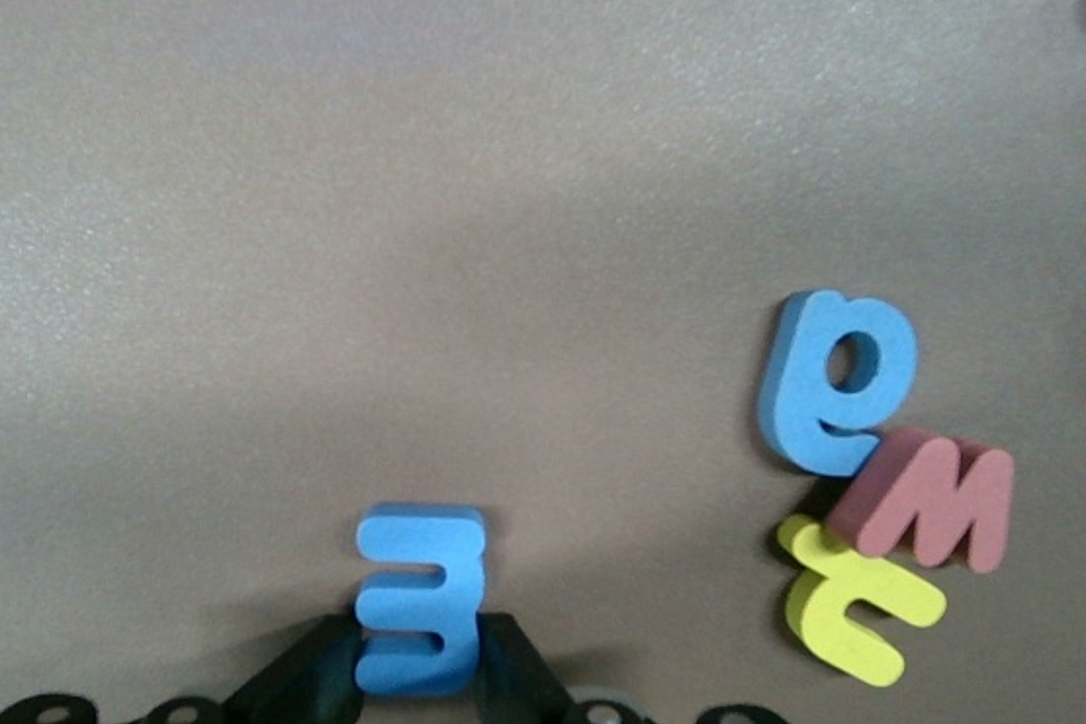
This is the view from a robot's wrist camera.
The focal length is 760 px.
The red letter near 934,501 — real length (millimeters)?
~31 millimeters
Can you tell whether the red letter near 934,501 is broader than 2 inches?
no
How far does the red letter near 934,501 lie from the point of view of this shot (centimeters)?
~13.5 centimeters
